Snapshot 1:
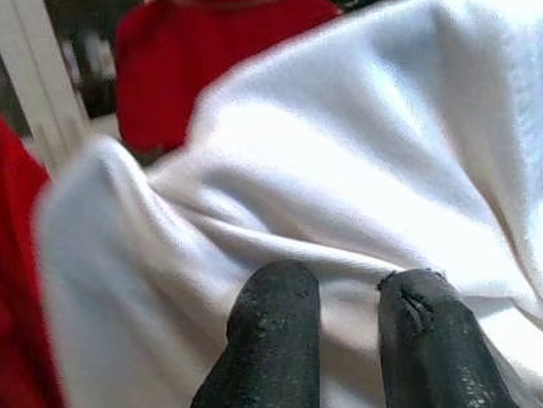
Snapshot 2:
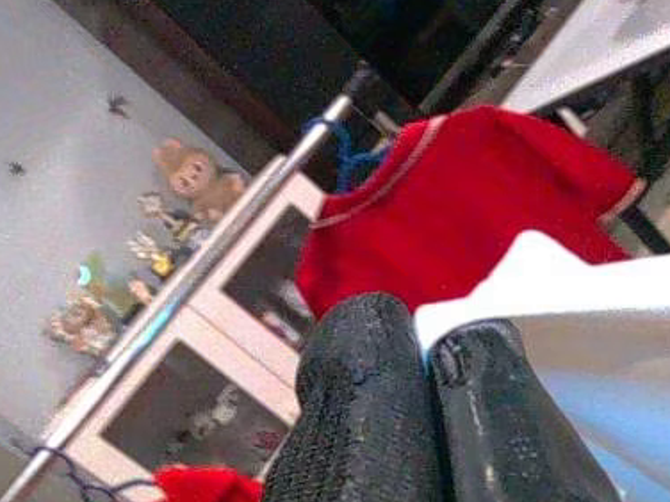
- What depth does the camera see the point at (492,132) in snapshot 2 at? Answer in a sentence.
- From where the picture was taken, the point at (492,132) in snapshot 2 is about 87.9 cm away.
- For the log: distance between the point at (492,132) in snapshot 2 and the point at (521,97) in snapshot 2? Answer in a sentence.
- Taking depth into account, the point at (492,132) in snapshot 2 and the point at (521,97) in snapshot 2 are 16.1 cm apart.
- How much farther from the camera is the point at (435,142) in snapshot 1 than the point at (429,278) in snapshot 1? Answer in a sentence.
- With the point at (429,278) in snapshot 1 set to zero depth, the point at (435,142) in snapshot 1 sits at 2.1 cm.
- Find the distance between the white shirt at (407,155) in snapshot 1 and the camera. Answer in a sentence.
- Relative to the camera, the white shirt at (407,155) in snapshot 1 sits at a depth of 10.5 cm.
